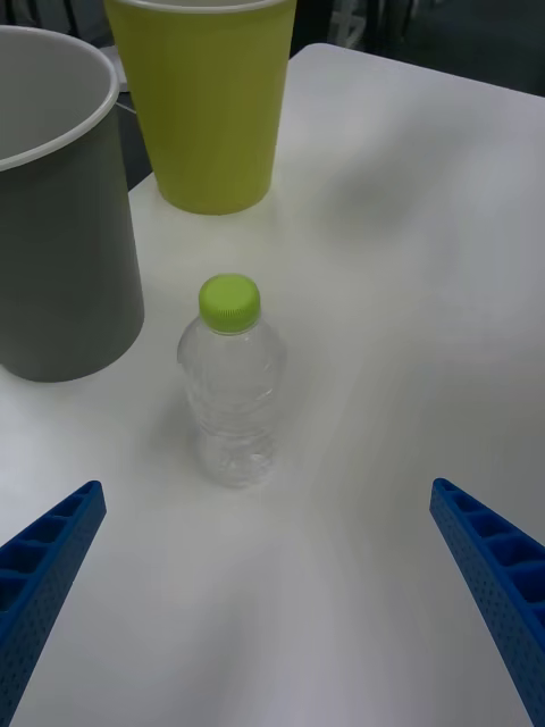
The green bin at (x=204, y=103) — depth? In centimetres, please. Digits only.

45.7

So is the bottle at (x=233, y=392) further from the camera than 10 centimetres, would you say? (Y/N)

Y

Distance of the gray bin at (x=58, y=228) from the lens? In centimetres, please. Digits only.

29.7

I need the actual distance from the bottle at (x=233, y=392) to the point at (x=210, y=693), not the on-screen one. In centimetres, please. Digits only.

21.1

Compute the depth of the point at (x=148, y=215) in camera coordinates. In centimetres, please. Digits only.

57.9

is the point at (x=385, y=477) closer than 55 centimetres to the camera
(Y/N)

Y

